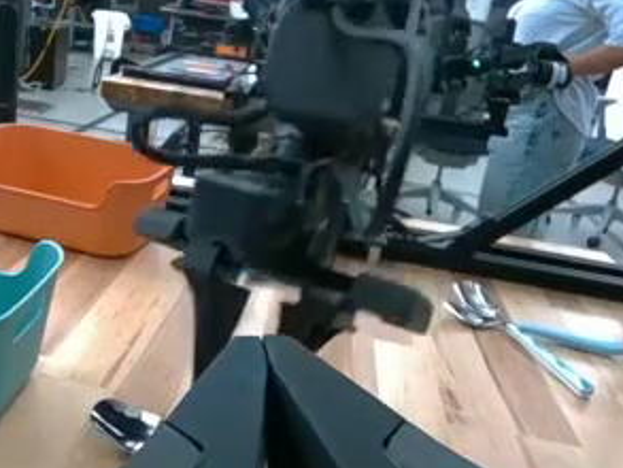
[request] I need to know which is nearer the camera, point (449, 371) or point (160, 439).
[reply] point (160, 439)
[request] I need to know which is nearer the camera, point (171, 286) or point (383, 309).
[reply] point (383, 309)
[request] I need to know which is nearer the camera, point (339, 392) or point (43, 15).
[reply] point (339, 392)
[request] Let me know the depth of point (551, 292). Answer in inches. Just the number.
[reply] 29.9
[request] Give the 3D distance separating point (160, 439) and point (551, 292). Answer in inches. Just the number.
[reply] 29.1
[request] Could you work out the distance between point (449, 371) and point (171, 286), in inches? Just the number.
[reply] 9.3
